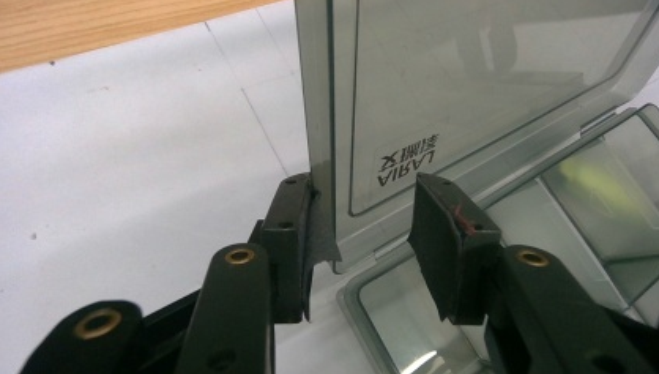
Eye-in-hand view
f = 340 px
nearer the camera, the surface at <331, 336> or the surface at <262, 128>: the surface at <331, 336>
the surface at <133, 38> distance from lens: 0.187 m
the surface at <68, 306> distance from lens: 0.141 m
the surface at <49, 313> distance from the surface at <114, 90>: 0.106 m
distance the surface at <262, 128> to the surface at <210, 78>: 0.041 m
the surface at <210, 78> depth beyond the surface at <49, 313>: 0.047 m
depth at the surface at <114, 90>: 0.174 m
